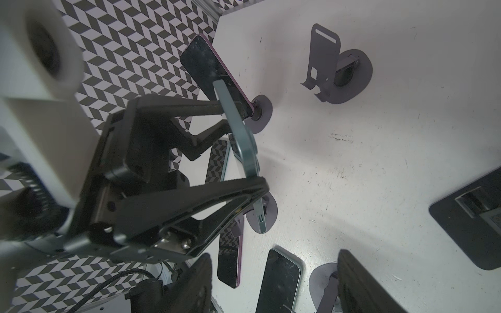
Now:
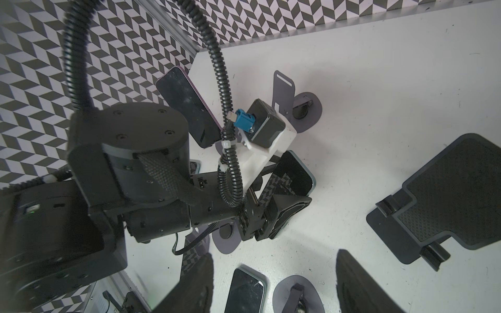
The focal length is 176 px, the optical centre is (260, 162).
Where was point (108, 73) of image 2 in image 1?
[137, 52]
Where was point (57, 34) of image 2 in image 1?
[86, 15]
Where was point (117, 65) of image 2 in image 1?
[144, 42]
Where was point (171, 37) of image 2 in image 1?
[192, 2]
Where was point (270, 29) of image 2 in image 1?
out of view
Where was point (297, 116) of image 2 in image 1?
[339, 82]
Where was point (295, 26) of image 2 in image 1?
out of view
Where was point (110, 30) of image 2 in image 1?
[132, 4]
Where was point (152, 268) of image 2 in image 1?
hidden
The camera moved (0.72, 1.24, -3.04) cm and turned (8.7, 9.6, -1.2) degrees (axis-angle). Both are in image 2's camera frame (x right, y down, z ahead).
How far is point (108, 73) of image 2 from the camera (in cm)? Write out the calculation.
Match in image 1: (137, 52)
Lens distortion: small, but non-square pixels can throw off triangulation
Depth ~ 52.1 cm
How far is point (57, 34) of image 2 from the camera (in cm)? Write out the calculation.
Match in image 1: (86, 15)
Lens distortion: small, but non-square pixels can throw off triangulation
Depth ~ 42.7 cm
